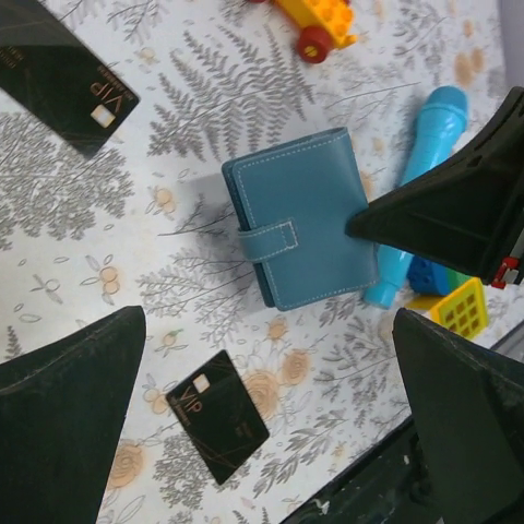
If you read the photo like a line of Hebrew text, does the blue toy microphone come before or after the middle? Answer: Before
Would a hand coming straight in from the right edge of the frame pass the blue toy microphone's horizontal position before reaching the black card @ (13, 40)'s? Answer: Yes
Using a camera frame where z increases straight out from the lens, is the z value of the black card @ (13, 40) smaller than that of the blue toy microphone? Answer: Yes
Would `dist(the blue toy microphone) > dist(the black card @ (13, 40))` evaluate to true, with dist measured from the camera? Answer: Yes
